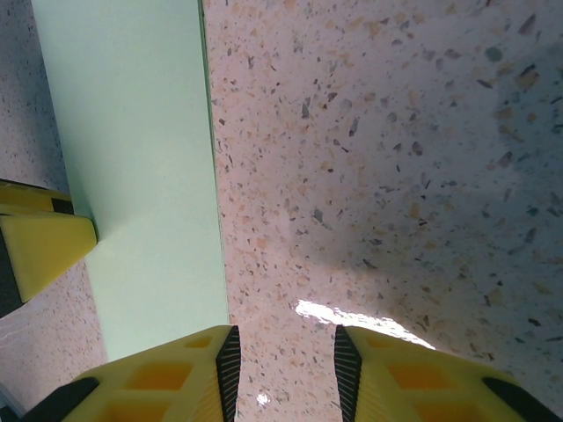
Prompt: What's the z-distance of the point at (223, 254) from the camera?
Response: roughly 13.8cm

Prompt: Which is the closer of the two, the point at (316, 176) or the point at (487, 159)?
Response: the point at (487, 159)

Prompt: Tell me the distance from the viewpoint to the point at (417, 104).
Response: roughly 8.3cm

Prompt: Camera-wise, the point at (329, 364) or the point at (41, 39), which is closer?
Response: the point at (329, 364)

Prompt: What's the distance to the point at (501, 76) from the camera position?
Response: roughly 7.2cm

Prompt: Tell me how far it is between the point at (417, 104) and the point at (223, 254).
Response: roughly 8.9cm

